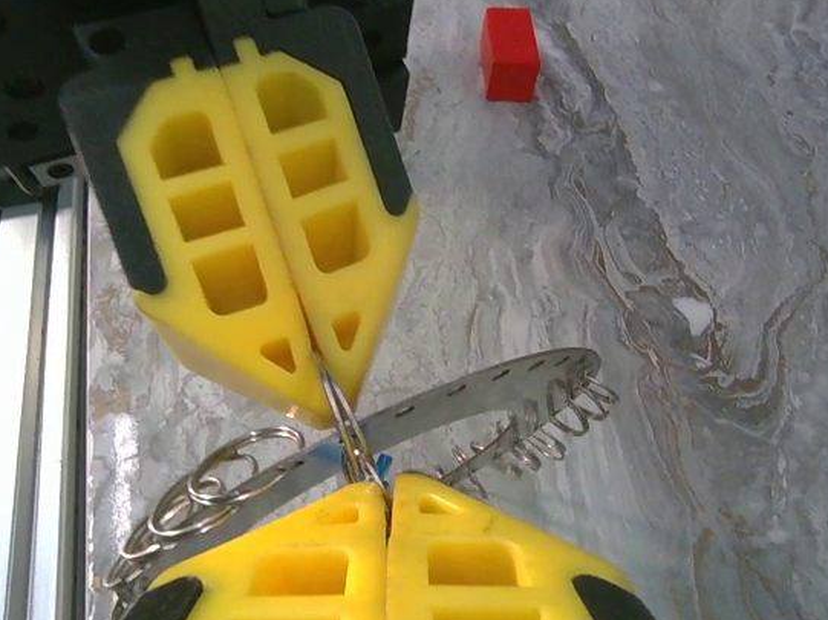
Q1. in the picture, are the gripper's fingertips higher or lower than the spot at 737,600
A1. The gripper's fingertips are higher in the picture.

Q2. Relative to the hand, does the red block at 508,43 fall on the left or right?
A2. From what I can see, right.

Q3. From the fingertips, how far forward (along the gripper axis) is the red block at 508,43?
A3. Estimated 13.0 inches.

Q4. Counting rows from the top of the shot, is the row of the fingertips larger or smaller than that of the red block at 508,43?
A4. The row number is larger for the fingertips.

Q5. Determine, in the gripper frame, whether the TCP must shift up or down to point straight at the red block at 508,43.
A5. Move the gripper up.

